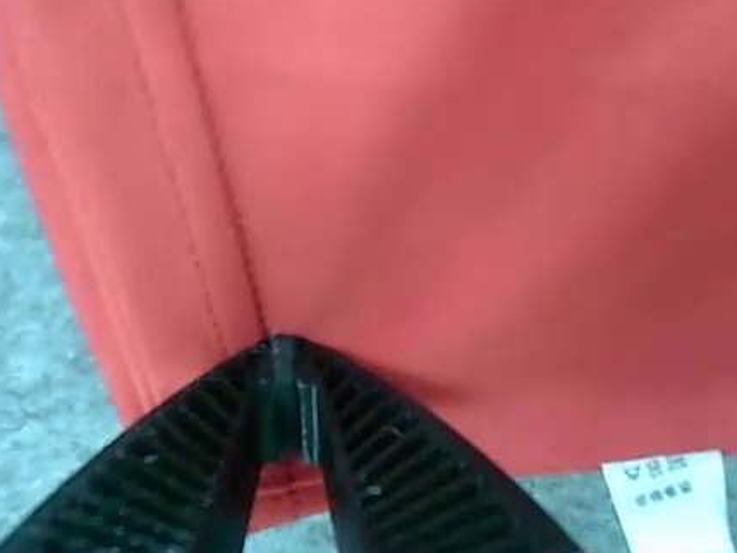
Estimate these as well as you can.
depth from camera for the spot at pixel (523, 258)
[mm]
115
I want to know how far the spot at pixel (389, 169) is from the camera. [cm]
10.7
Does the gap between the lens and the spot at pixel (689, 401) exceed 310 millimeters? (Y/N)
N
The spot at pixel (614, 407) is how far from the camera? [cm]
12.5
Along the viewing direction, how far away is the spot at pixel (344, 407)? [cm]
10.9
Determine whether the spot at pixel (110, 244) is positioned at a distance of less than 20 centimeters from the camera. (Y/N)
Y
